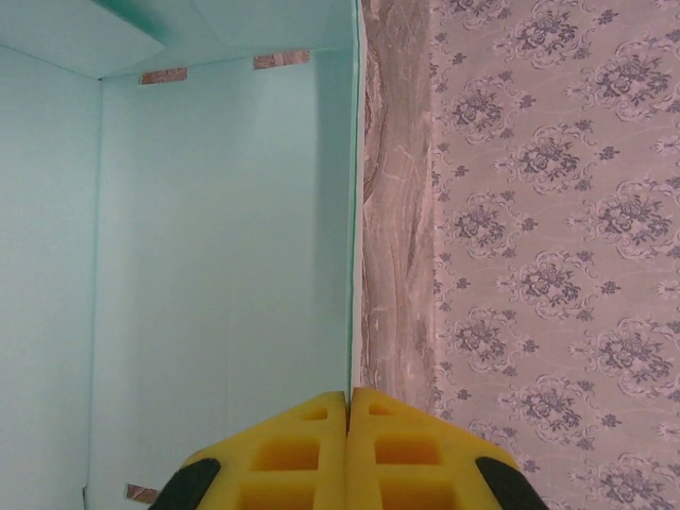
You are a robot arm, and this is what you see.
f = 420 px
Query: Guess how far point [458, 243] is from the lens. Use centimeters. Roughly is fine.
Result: ~43 centimeters
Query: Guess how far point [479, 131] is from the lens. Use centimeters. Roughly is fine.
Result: ~41 centimeters
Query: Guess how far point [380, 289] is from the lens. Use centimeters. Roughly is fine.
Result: ~32 centimeters
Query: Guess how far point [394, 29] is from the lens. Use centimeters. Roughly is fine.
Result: ~34 centimeters
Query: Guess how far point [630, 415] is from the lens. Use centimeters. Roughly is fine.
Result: ~34 centimeters
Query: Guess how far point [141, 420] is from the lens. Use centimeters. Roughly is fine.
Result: ~16 centimeters
